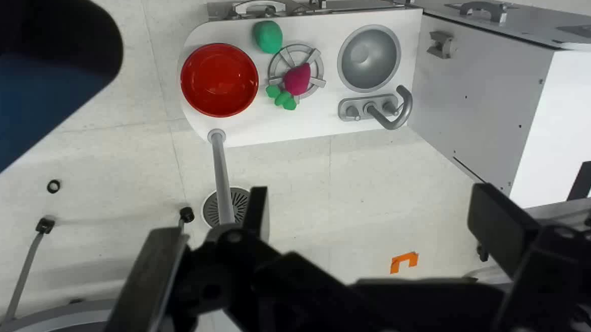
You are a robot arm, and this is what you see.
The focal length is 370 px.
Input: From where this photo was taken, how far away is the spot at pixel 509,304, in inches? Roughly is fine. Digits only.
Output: 3
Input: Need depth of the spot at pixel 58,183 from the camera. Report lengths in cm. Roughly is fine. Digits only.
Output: 134
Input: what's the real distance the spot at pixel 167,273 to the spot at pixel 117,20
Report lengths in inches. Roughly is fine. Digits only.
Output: 49
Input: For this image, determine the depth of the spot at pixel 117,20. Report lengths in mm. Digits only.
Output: 1128
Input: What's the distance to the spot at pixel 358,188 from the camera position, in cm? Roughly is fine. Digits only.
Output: 164
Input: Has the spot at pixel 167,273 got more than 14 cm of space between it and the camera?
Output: no
